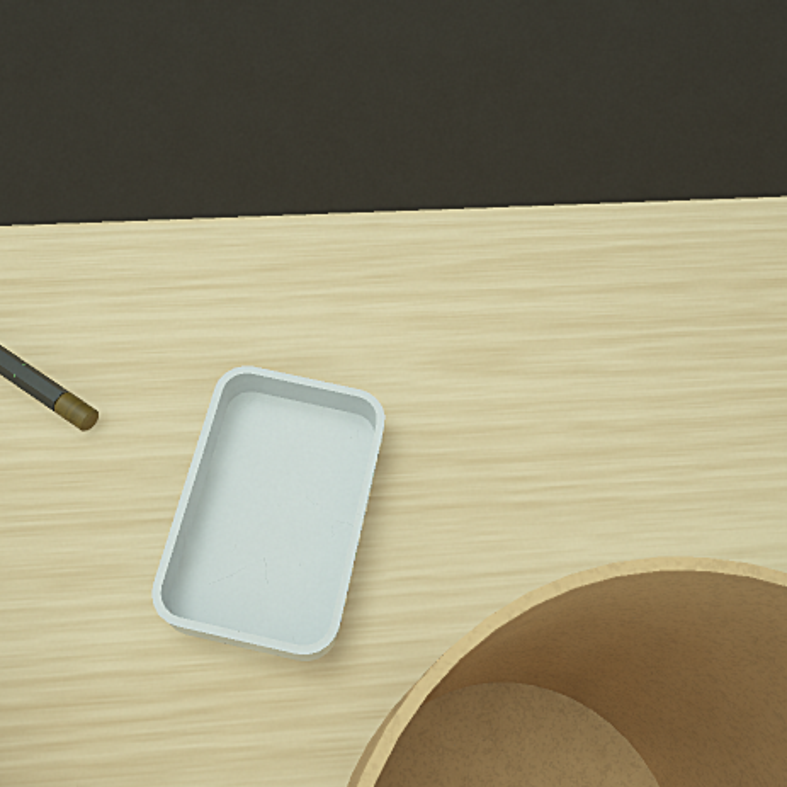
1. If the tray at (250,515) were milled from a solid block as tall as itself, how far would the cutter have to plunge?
17 millimeters
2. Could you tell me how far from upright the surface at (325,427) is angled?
90°
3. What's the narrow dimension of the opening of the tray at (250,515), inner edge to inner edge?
57 millimeters
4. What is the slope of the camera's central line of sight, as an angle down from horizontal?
66°
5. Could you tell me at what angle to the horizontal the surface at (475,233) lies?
0°
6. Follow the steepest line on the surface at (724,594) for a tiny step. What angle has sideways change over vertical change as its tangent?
0°
